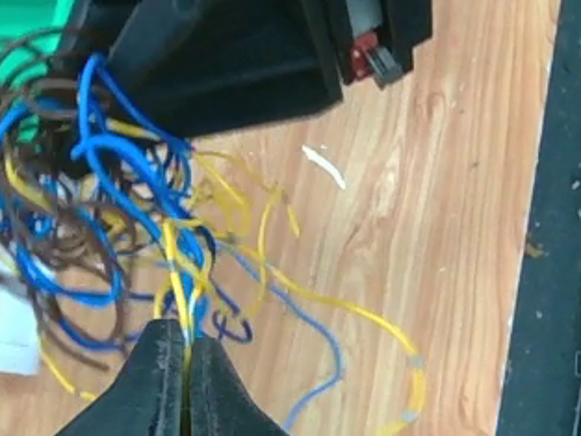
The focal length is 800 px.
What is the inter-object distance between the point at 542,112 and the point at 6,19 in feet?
1.088

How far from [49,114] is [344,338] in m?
0.277

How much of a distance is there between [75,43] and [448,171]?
286 millimetres

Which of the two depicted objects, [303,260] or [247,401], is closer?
[247,401]

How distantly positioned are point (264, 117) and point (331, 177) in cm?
24.0

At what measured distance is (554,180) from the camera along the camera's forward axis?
0.446 metres

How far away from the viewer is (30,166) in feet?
0.624

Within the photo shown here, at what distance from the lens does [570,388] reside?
420 millimetres

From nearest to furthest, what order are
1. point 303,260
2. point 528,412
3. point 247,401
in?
point 247,401 < point 528,412 < point 303,260

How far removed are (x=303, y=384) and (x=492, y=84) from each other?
19.4 cm

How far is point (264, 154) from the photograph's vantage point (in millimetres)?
466

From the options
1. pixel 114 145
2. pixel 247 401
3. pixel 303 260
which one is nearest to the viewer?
pixel 247 401

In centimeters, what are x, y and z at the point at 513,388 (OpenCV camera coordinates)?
(11.3, 8.8, 42.6)

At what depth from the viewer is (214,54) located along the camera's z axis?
19.8cm

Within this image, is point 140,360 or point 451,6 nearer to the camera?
point 140,360

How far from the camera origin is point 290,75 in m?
0.210

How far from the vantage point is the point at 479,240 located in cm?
44.0

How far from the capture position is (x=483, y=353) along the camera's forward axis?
0.426m

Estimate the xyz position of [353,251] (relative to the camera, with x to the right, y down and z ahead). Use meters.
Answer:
(0.033, 0.019, 0.447)

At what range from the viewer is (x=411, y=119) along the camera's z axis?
0.459 metres

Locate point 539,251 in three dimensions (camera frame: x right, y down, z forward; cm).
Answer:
(12.8, 1.8, 43.9)

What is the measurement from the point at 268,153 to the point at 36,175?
0.281 meters

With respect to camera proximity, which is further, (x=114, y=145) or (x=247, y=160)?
(x=247, y=160)
